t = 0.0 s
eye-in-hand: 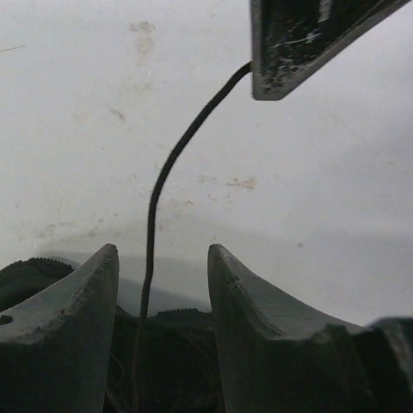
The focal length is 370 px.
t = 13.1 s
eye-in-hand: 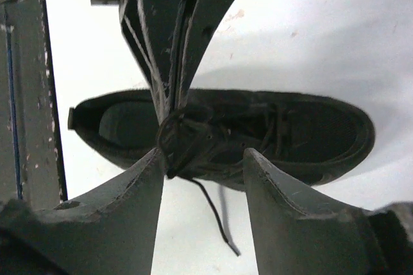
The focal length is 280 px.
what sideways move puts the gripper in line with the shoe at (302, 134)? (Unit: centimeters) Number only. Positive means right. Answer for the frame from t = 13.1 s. +8.5
